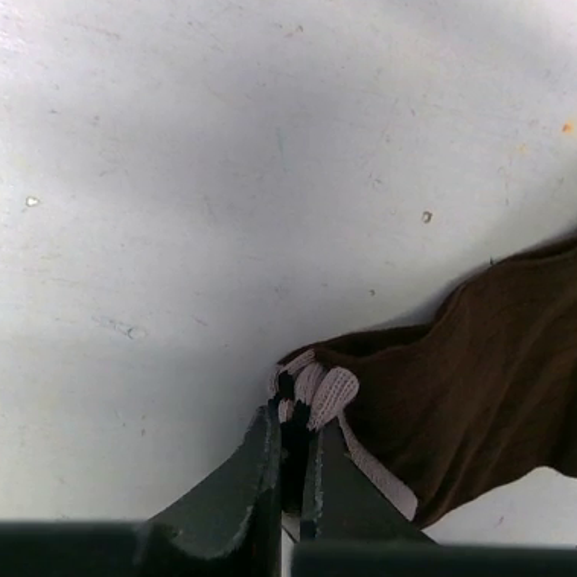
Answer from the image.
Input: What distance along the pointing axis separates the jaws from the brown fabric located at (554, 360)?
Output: approx. 1.3 inches
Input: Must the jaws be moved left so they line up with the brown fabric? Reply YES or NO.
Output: NO
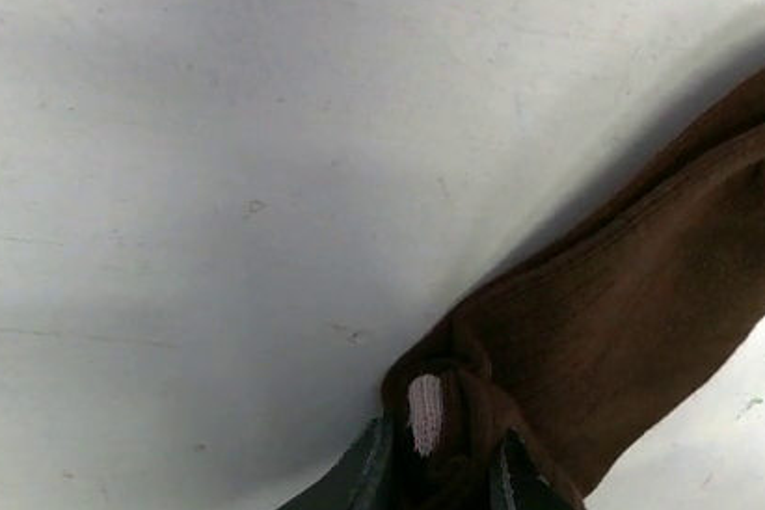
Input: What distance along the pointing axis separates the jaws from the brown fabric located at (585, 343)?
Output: approx. 1.0 inches
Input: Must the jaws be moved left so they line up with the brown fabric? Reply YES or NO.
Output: NO
